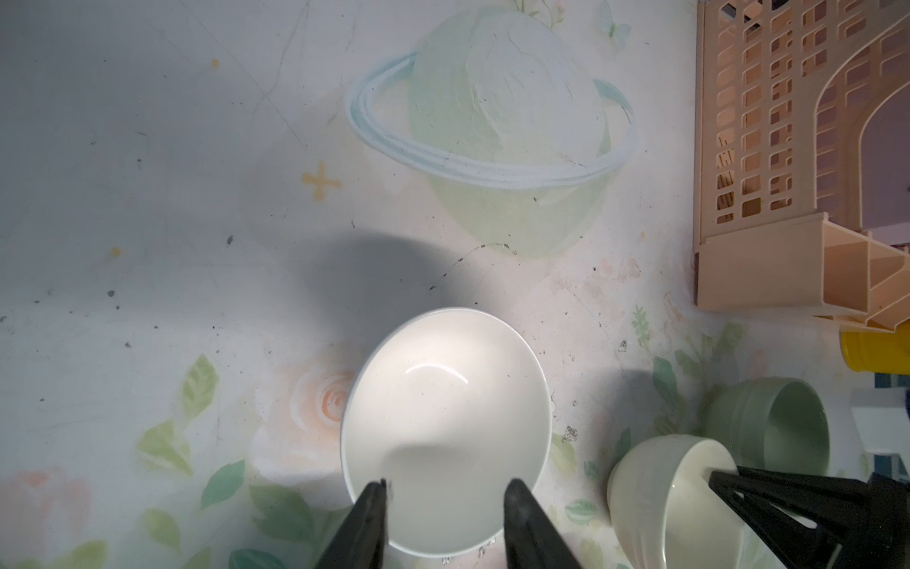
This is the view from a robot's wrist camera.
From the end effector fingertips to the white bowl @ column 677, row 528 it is 12 inches.
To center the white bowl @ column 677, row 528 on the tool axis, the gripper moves 8 inches to the right and 8 inches down.
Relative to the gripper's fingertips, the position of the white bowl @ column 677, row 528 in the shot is lower.
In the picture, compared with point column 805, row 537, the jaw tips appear higher.
